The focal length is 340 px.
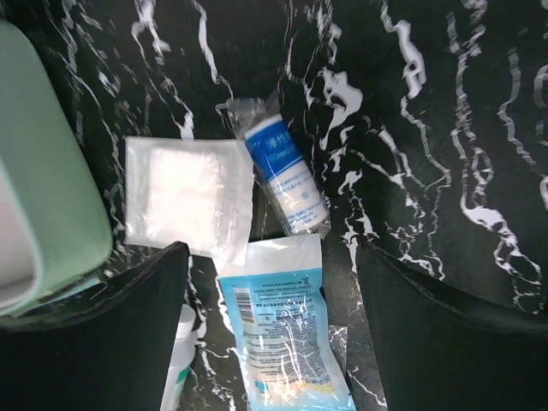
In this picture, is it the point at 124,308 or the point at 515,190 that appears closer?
the point at 124,308

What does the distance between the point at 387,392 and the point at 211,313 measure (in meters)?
0.218

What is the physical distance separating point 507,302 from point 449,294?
0.224 meters

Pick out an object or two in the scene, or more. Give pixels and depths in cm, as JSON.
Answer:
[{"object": "wrapped blue-labelled roll", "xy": [287, 175], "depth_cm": 23.8}, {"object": "blue pouch", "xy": [282, 334], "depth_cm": 27.2}]

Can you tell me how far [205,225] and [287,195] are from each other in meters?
0.077

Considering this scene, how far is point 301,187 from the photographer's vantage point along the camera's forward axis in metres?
0.240

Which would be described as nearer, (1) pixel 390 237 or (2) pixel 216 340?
(1) pixel 390 237

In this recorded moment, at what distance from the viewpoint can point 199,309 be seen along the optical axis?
30.5 centimetres

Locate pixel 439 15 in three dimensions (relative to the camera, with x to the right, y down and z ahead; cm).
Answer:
(11.2, -13.4, 23.0)

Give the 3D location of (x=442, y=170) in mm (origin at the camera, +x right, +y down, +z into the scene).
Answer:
(123, -29, 249)

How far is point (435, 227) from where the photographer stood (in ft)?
0.846

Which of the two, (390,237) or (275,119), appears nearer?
(275,119)

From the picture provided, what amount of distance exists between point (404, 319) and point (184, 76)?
0.245m

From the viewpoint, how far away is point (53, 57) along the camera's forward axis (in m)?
0.279

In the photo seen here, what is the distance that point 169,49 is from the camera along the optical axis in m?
0.263

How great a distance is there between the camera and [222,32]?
255 mm

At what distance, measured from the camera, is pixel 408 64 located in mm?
239

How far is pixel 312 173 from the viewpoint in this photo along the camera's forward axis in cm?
26.5
